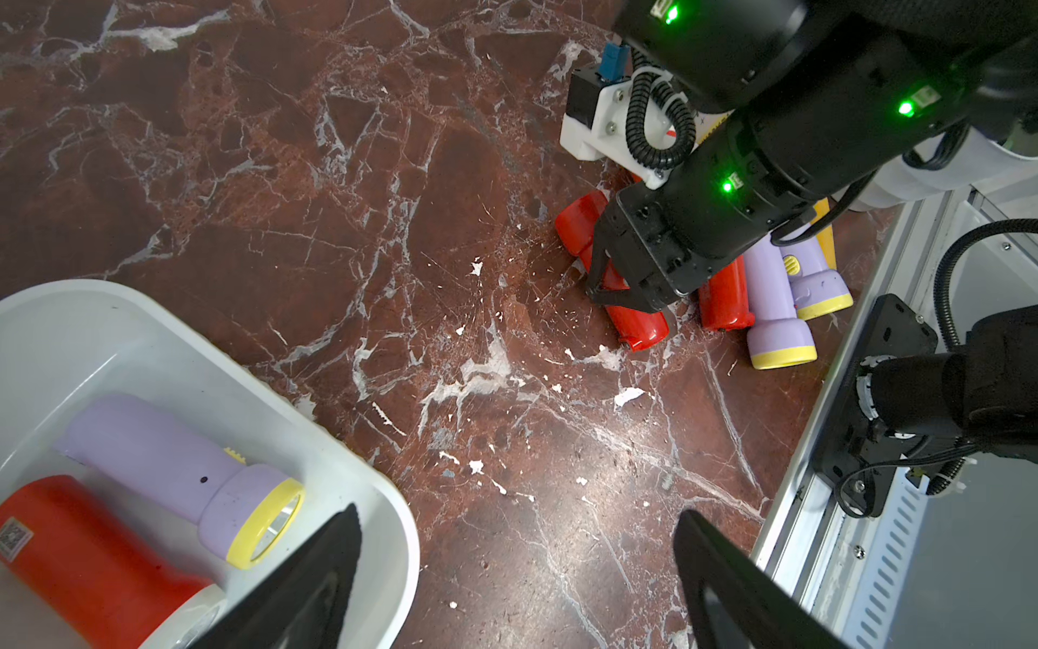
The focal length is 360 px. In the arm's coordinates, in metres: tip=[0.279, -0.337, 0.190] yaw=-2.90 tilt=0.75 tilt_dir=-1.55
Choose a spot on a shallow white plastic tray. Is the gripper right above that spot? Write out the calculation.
Shallow white plastic tray: pixel (92, 341)
Where the gripper would land: (466, 462)
Error right in the picture ≈ -0.224 m
Error up in the picture ≈ 0.070 m
Picture right, in the arm's axes = (cos(yaw), sin(yaw)) = (cos(-2.90), sin(-2.90)) = (-0.971, -0.239)
Picture up, in the arm's axes = (-sin(yaw), cos(yaw)) = (0.239, -0.971)
Move = error right × picture right + error up × picture up = -0.224 × (-0.971, -0.239) + 0.070 × (0.239, -0.971) = (0.234, -0.014) m
New position = tip + move = (0.279, -0.337) + (0.234, -0.014) = (0.513, -0.351) m
Length of the move = √(0.234² + (-0.014)²) = 0.234 m
Lined up (within 0.02 m)? 0.234 ≥ 0.02, so no
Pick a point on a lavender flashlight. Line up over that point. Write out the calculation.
Lavender flashlight: pixel (124, 438)
Where the gripper would land: (466, 462)
Error right in the picture ≈ -0.189 m
Error up in the picture ≈ 0.018 m
Picture right, in the arm's axes = (cos(yaw), sin(yaw)) = (cos(-2.90), sin(-2.90)) = (-0.971, -0.239)
Picture up, in the arm's axes = (-sin(yaw), cos(yaw)) = (0.239, -0.971)
Move = error right × picture right + error up × picture up = -0.189 × (-0.971, -0.239) + 0.018 × (0.239, -0.971) = (0.188, 0.028) m
New position = tip + move = (0.279, -0.337) + (0.188, 0.028) = (0.467, -0.309) m
Length of the move = √(0.188² + 0.028²) = 0.190 m
Already lined up (within 0.02 m)? 0.190 ≥ 0.02, so no
